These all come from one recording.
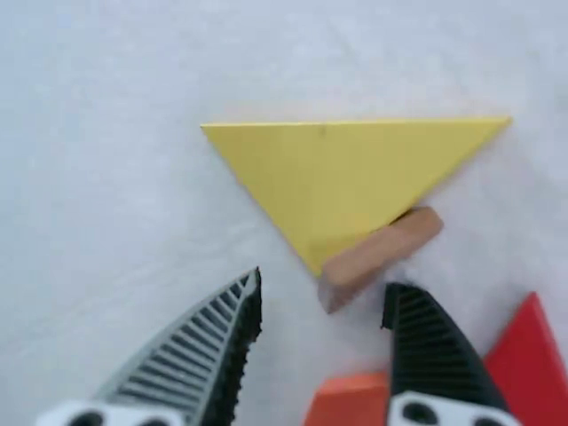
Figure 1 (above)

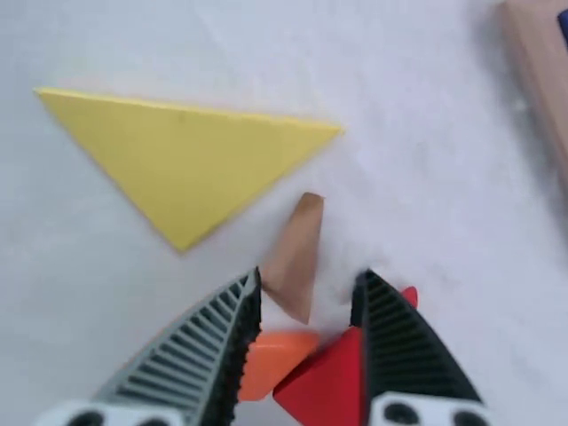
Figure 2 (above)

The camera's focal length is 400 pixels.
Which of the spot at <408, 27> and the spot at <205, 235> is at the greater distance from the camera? spot at <205, 235>
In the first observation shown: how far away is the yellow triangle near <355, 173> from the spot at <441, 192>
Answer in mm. 24
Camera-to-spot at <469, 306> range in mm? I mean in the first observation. 108
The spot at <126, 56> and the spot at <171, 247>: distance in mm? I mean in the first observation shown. 78
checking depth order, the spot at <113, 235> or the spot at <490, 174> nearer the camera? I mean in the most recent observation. spot at <490, 174>
